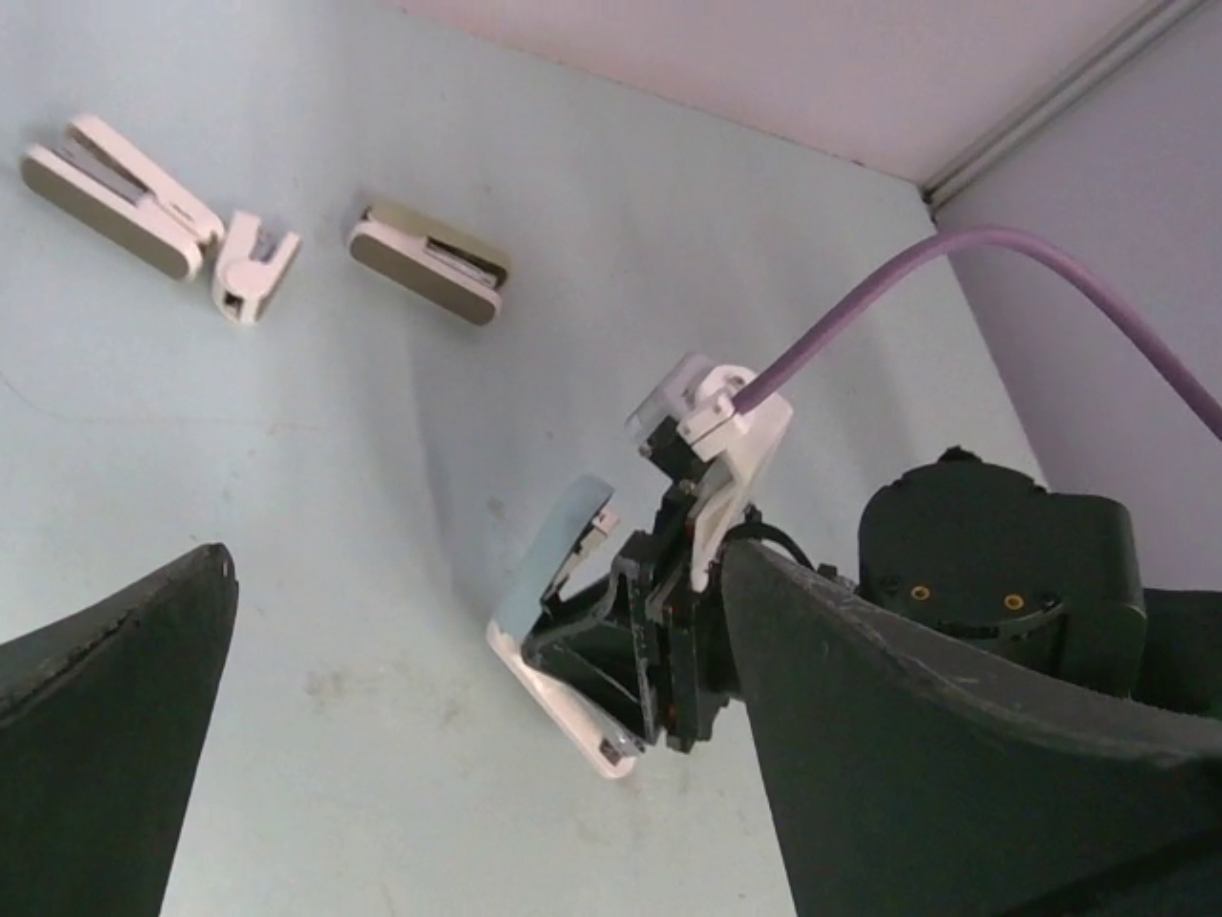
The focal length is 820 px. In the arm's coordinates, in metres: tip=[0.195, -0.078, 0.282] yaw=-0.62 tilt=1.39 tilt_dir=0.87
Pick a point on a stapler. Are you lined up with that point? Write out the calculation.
Stapler: pixel (560, 574)
Where the gripper would land, going straight down: (238, 762)
Offset right in the image: about 0.120 m
Offset up in the image: about 0.077 m
Image right, in the arm's axes = (cos(yaw), sin(yaw)) = (cos(-0.62), sin(-0.62)) = (0.814, -0.581)
Image up, in the arm's axes = (-sin(yaw), cos(yaw)) = (0.581, 0.814)
Move = offset right * image right + offset up * image up = 0.120 * (0.814, -0.581) + 0.077 * (0.581, 0.814) = (0.142, -0.007) m
Target = tip + move = (0.195, -0.078) + (0.142, -0.007) = (0.337, -0.085) m
Distance to move = sqrt(0.142^2 + (-0.007)^2) = 0.142 m
Lined up (within 0.02 m)? 0.142 >= 0.02, so no
